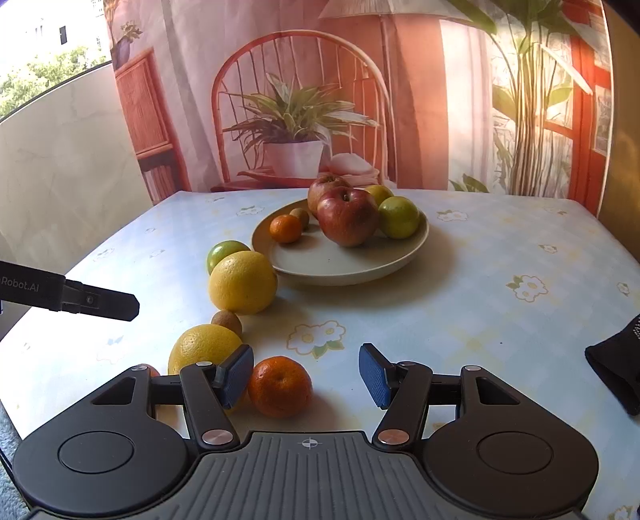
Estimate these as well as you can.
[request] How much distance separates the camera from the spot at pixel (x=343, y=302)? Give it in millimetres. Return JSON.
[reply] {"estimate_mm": 259}
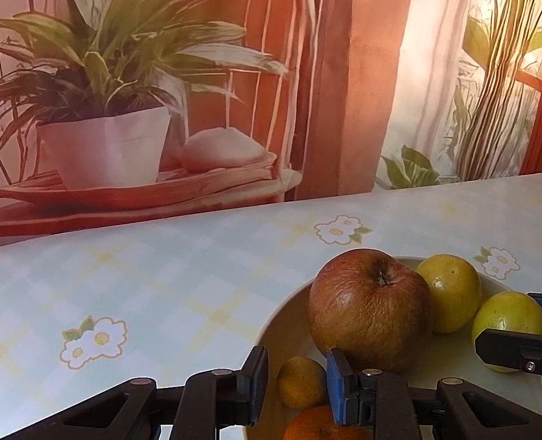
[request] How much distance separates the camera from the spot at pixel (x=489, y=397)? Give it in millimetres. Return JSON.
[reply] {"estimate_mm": 73}
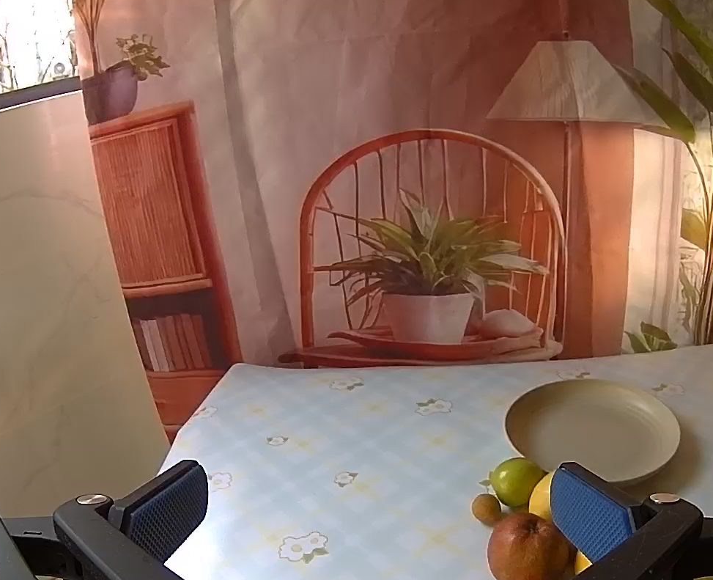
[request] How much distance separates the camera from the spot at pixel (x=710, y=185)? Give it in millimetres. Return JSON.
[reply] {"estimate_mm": 725}
